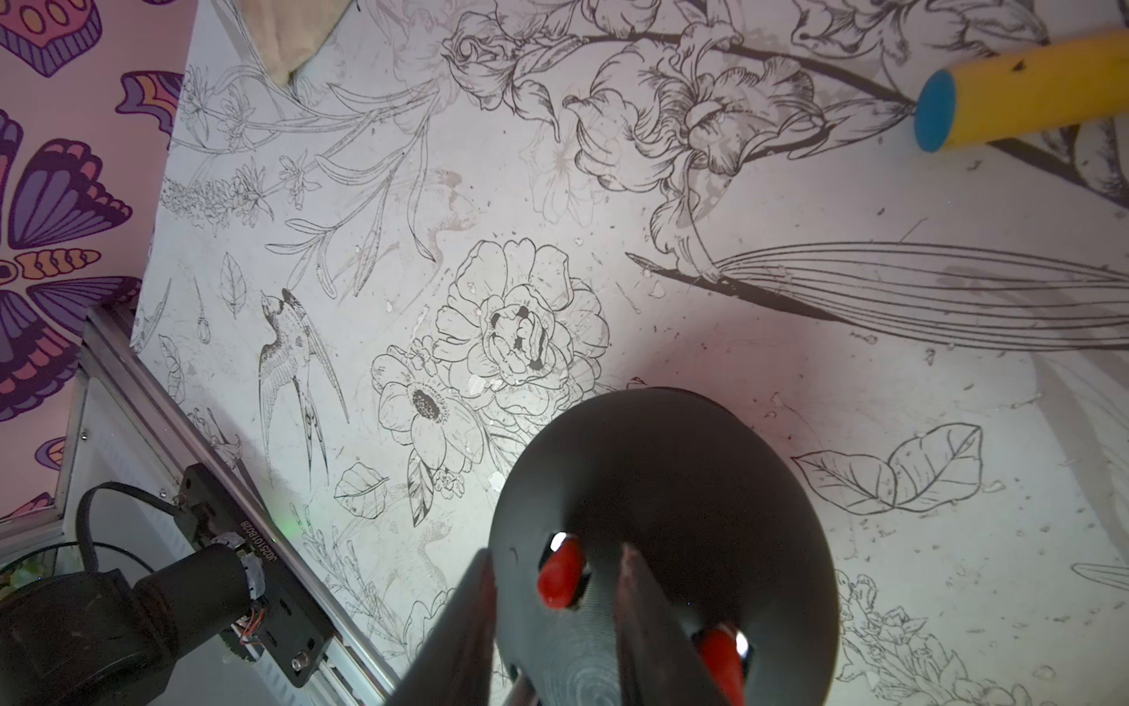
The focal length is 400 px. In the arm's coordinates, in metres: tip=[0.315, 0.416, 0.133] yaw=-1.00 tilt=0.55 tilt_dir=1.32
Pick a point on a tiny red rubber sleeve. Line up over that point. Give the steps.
Tiny red rubber sleeve: pixel (560, 577)
Spot straight below the gripper: (556, 572)
Offset right in the picture ≈ 0.002 m
Offset up in the picture ≈ 0.001 m
Picture right, in the arm's axes = (cos(yaw), sin(yaw)) = (cos(-1.00), sin(-1.00)) = (0.540, -0.841)
Picture up, in the arm's axes = (-sin(yaw), cos(yaw)) = (0.841, 0.540)
Move = offset right × picture right + offset up × picture up = 0.002 × (0.540, -0.841) + 0.001 × (0.841, 0.540) = (0.002, -0.001) m
New position = tip + move = (0.315, 0.416) + (0.002, -0.001) = (0.317, 0.415) m
Length of the move = √(0.002² + (-0.001)²) = 0.002 m
Lined up already (within 0.02 m)? 0.002 < 0.02, so yes
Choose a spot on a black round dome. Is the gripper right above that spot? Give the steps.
Black round dome: pixel (702, 476)
Spot straight below the gripper: (556, 572)
Offset right in the picture ≈ 0.031 m
Offset up in the picture ≈ 0.016 m
Picture right, in the arm's axes = (cos(yaw), sin(yaw)) = (cos(-1.00), sin(-1.00)) = (0.540, -0.841)
Picture up, in the arm's axes = (-sin(yaw), cos(yaw)) = (0.841, 0.540)
Move = offset right × picture right + offset up × picture up = 0.031 × (0.540, -0.841) + 0.016 × (0.841, 0.540) = (0.030, -0.017) m
New position = tip + move = (0.315, 0.416) + (0.030, -0.017) = (0.345, 0.399) m
Length of the move = √(0.030² + (-0.017)²) = 0.034 m
Lined up (within 0.02 m)? 0.034 ≥ 0.02, so no
